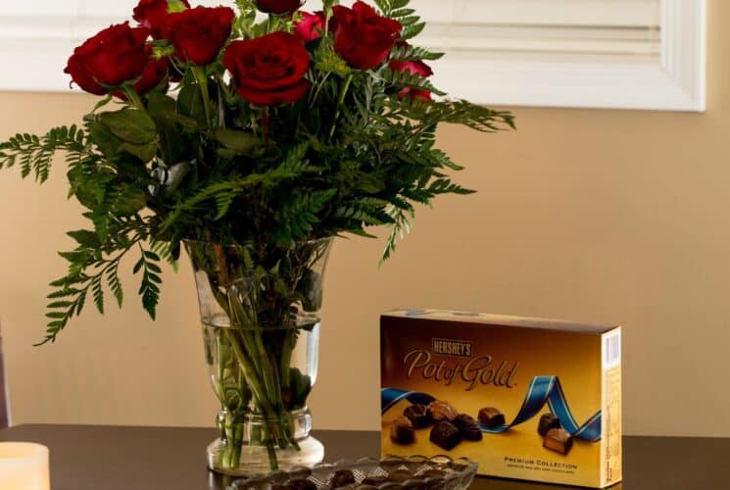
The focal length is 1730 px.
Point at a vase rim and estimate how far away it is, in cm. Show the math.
Pixel: (242, 245)
Opposite edges: (185, 243), (336, 235)
Apparent size = sqrt((336 - 185)**2 + (243 - 235)**2) = 151 px
Real size ~ 14.5 cm
Depth = focal length * real size / apparent size = 1730 * 14.5 / 151 = 166.1 cm
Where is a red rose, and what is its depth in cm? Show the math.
Pixel: (268, 69)
Opposite edges: (223, 62), (306, 73)
Apparent size = sqrt((306 - 223)**2 + (73 - 62)**2) = 84 px
Real size ~ 7.4 cm
Depth = focal length * real size / apparent size = 1730 * 7.4 / 84 = 152.4 cm
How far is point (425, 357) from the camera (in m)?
1.733
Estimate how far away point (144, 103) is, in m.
1.624
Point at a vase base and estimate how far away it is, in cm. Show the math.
Pixel: (262, 460)
Opposite edges: (208, 462), (323, 454)
Apparent size = sqrt((323 - 208)**2 + (462 - 454)**2) = 115 px
Real size ~ 11.3 cm
Depth = focal length * real size / apparent size = 1730 * 11.3 / 115 = 170.0 cm
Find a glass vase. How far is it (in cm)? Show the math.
Pixel: (262, 350)
Opposite edges: (256, 246), (266, 471)
Apparent size = sqrt((266 - 256)**2 + (471 - 246)**2) = 225 px
Real size ~ 21.8 cm
Depth = focal length * real size / apparent size = 1730 * 21.8 / 225 = 167.6 cm
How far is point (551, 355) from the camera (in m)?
1.673
